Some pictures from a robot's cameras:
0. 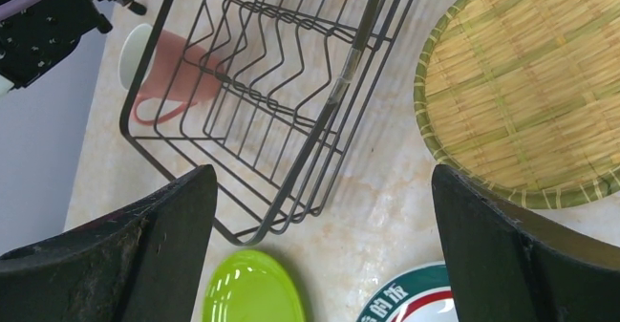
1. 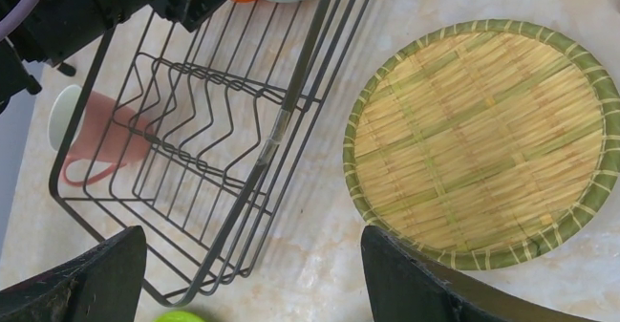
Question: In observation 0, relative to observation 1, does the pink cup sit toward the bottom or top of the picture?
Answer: top

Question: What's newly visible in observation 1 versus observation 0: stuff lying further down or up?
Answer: up

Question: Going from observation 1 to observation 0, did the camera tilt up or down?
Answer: down

